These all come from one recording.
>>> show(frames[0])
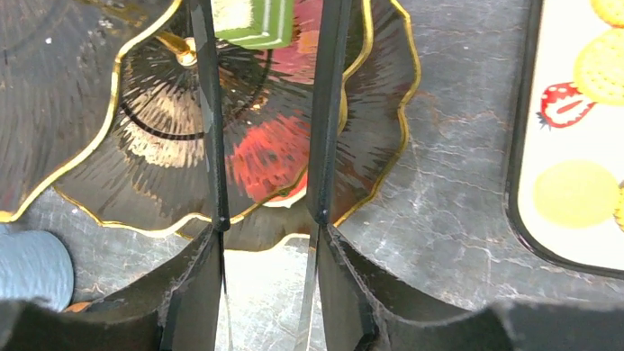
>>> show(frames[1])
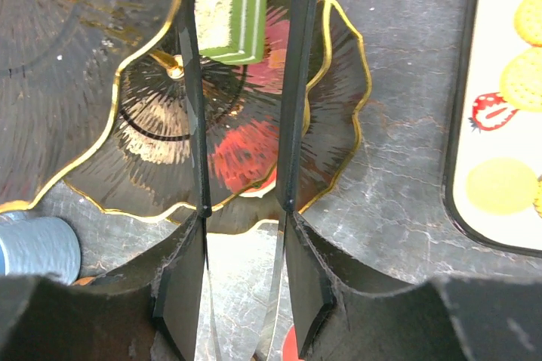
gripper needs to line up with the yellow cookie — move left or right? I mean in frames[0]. right
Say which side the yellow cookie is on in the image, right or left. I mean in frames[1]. right
